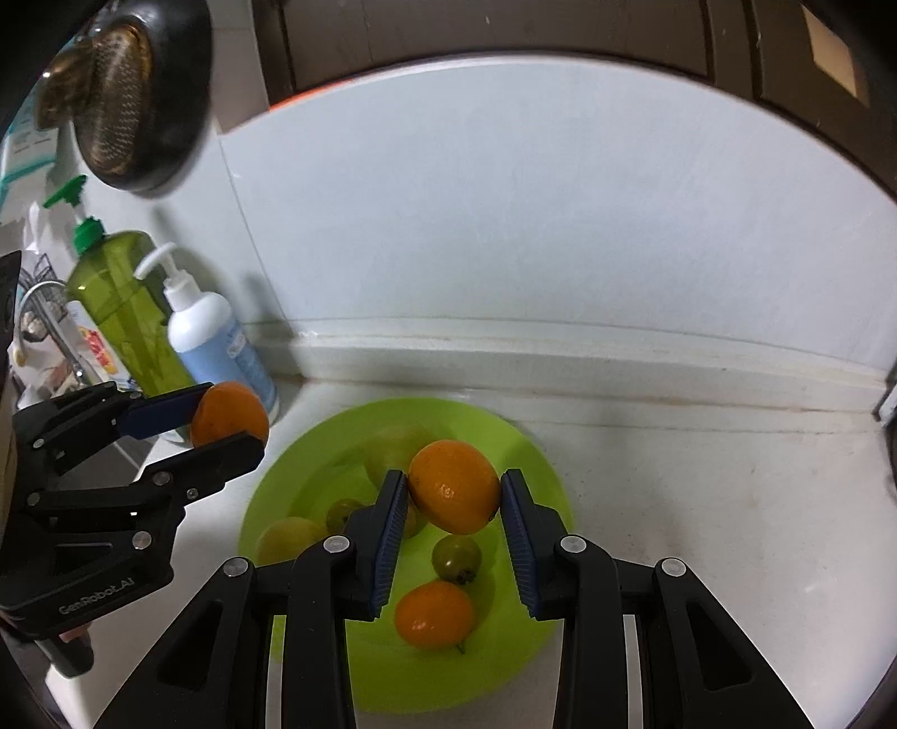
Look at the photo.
<question>If the image were spun half a turn in its own plane, would the yellow-green fruit at (287, 538) lie to the right or left of the small orange at (453, 484)?</question>
<answer>Right</answer>
<question>Which side of the small orange at (453, 484), right or left as the camera sees it, would you poke so that it slides farther from the yellow-green fruit at (287, 538)?</question>
<answer>Left</answer>
